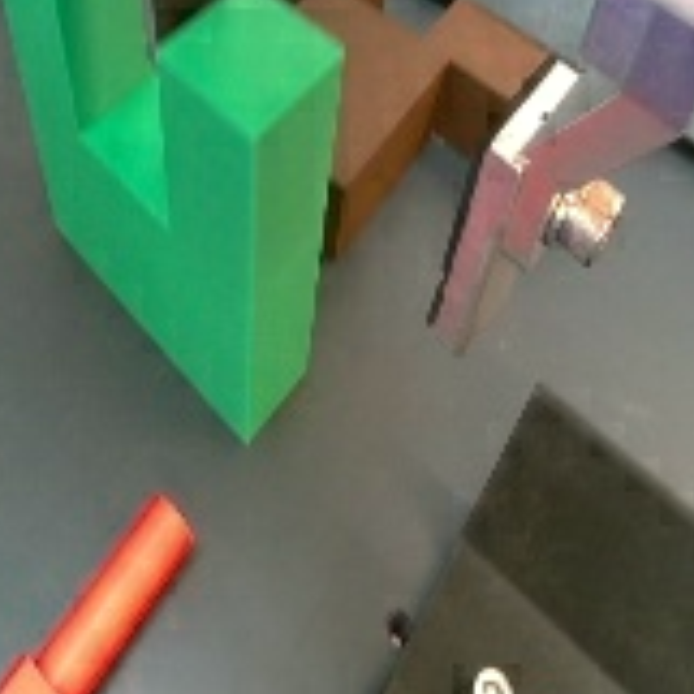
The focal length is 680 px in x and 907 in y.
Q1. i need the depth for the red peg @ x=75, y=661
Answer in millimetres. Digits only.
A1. 164

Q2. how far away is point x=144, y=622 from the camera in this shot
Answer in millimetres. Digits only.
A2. 188

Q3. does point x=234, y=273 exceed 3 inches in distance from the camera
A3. Yep

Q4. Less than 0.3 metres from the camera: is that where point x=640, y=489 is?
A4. Yep

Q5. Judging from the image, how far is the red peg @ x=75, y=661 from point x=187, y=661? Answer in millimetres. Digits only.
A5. 32

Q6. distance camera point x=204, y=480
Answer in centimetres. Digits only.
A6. 20.8

